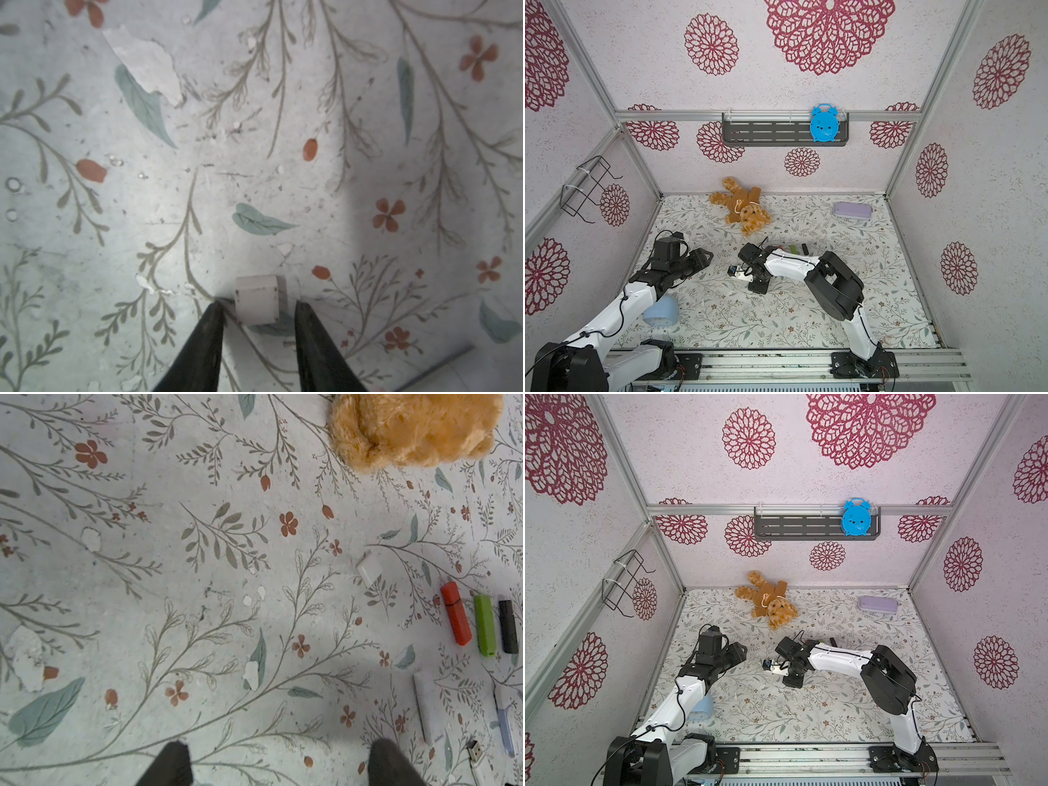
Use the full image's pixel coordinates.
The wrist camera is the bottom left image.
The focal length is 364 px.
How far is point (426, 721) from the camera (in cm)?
29.8
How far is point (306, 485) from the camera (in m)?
0.269
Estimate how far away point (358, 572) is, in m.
0.285
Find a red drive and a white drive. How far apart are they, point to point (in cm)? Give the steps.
Red drive: at (455, 620), depth ≈ 33.8 cm
White drive: at (428, 707), depth ≈ 30.2 cm
Offset across the image ≈ 7.2 cm
Depth offset = 33.8 - 30.2 = 3.6 cm
Distance = sqrt(offset across the image^2 + depth offset^2) = sqrt(7.2^2 + 3.6^2) = 8.0 cm
